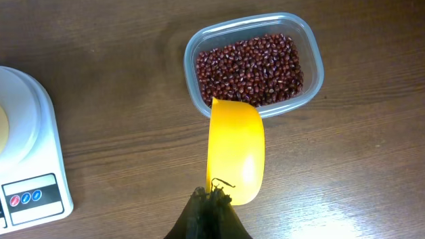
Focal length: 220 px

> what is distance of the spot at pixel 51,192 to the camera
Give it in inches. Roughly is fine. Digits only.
11
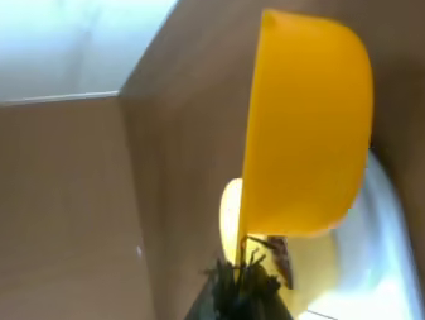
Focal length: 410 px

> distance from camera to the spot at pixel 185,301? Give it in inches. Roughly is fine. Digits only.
32
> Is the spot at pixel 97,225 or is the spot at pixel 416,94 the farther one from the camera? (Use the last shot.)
spot at pixel 97,225
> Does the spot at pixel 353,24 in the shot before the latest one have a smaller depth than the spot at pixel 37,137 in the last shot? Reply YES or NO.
YES
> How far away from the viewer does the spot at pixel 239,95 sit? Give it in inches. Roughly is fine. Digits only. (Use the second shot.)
19
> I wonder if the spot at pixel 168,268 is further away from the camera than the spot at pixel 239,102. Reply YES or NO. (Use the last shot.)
YES
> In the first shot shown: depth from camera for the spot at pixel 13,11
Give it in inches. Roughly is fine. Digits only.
13
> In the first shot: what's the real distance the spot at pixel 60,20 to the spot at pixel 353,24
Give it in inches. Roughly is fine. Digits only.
18
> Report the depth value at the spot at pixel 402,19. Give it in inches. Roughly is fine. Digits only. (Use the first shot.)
14
